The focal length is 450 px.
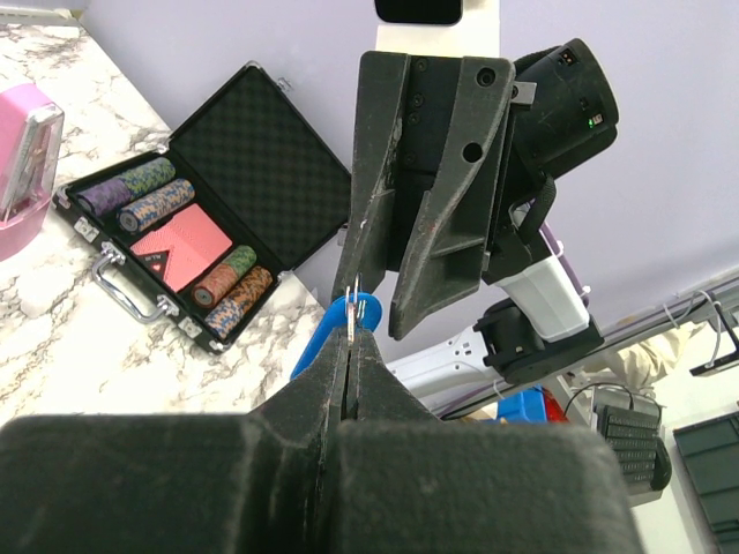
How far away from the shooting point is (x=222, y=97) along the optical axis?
2.402ft

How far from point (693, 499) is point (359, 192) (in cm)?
273.6

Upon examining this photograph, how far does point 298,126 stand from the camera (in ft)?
2.474

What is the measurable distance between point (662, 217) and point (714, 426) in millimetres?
2293

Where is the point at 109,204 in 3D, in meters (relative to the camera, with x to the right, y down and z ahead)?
(-0.355, -0.105, 0.604)

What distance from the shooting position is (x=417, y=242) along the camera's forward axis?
0.535 ft

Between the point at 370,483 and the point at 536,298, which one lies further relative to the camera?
the point at 536,298

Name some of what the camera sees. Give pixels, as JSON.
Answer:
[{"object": "key", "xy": [318, 347]}, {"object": "thin metal keyring", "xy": [349, 302]}]

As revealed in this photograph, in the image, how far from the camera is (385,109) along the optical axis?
0.191 meters

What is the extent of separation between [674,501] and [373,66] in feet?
9.079

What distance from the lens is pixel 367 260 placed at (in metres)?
0.177

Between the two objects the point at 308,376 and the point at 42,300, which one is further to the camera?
the point at 42,300

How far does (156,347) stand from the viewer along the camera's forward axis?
60.1 cm

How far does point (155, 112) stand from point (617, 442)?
0.973 meters

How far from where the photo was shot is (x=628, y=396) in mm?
795

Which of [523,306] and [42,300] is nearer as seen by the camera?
[523,306]

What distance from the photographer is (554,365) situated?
20.57 inches

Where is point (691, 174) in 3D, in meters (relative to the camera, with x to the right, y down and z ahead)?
(0.478, -0.162, 0.672)
